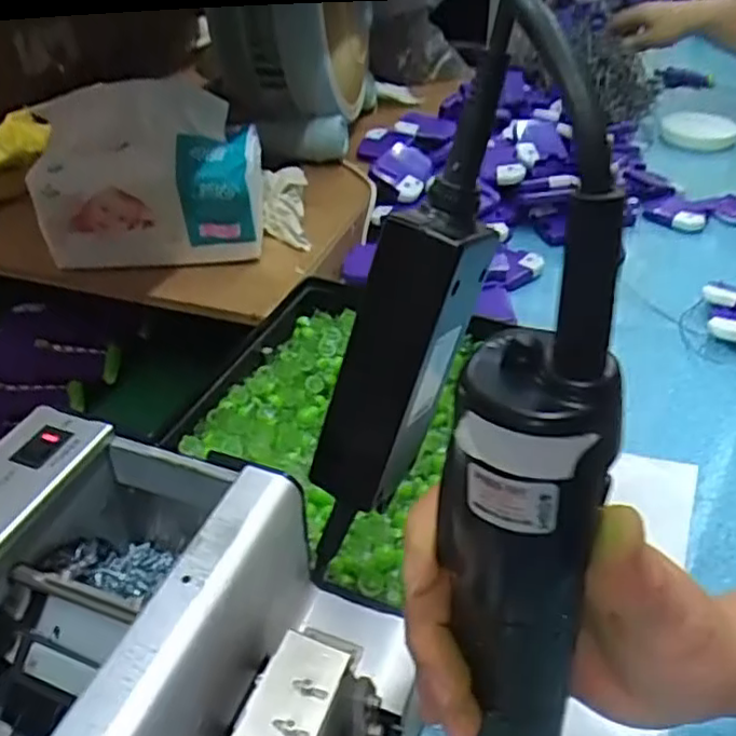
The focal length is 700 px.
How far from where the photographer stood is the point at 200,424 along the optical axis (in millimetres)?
423

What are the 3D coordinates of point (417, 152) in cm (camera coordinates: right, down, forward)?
(4.5, -19.9, 64.9)

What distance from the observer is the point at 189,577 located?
225mm

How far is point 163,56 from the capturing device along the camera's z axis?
962 millimetres

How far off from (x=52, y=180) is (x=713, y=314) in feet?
1.687

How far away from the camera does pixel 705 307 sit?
588mm

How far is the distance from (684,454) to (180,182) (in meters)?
0.391

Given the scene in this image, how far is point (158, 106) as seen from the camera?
0.468 meters

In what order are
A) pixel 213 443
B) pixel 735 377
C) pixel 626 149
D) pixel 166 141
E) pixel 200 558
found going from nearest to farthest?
pixel 200 558, pixel 213 443, pixel 166 141, pixel 735 377, pixel 626 149

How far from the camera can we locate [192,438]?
40.3cm

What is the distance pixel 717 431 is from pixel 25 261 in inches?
20.82

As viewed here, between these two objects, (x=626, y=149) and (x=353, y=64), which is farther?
(x=626, y=149)

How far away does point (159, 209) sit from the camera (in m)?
0.510

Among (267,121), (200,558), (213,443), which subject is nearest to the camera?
(200,558)

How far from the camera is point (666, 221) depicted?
0.734 m

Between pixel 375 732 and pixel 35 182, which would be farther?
pixel 35 182

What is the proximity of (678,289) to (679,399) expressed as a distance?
0.160 m

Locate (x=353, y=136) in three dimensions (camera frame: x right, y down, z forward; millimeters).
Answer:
(-14, -222, 672)

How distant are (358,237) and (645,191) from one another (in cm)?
32.8

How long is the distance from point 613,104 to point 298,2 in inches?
24.49

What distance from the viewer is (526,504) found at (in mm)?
158

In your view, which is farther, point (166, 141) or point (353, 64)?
point (353, 64)

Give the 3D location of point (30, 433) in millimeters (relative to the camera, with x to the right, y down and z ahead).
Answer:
(-132, 25, 274)
